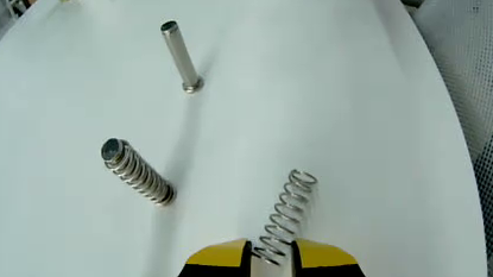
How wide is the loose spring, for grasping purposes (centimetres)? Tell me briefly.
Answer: Width-wise, the loose spring comes in at 1.8 cm.
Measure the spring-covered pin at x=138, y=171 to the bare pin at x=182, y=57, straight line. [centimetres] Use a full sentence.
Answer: The spring-covered pin at x=138, y=171 and the bare pin at x=182, y=57 are 8.6 cm apart.
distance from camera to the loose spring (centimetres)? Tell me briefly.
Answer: The depth of the loose spring is 13.3 cm.
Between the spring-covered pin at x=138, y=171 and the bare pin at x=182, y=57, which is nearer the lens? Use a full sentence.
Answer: Looking at the bare pin at x=182, y=57 and the spring-covered pin at x=138, y=171, the camera sits closer to the spring-covered pin.
